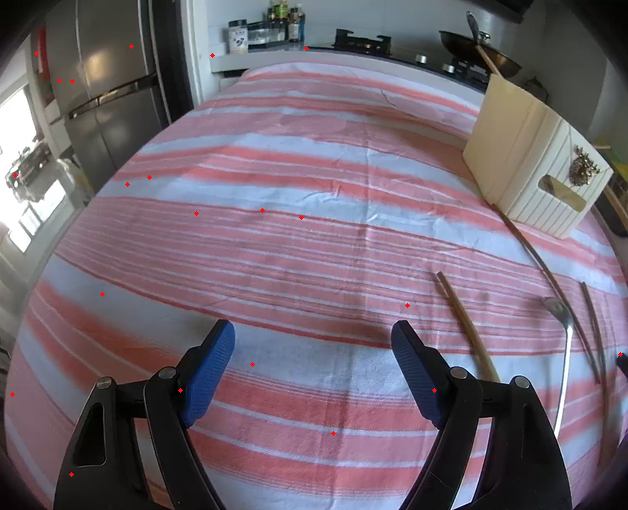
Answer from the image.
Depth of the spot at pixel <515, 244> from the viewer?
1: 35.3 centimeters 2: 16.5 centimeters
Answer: 2: 16.5 centimeters
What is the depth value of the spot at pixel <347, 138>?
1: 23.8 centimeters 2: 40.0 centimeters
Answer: 1: 23.8 centimeters
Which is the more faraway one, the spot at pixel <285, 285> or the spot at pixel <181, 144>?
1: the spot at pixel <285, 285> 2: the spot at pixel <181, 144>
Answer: 2: the spot at pixel <181, 144>
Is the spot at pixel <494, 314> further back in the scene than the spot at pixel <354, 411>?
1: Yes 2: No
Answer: 1: Yes
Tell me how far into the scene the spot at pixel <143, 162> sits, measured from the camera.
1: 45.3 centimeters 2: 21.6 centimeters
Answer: 2: 21.6 centimeters
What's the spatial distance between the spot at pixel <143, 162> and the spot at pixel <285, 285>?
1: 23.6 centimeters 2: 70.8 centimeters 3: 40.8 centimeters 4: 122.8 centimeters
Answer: 1: 23.6 centimeters
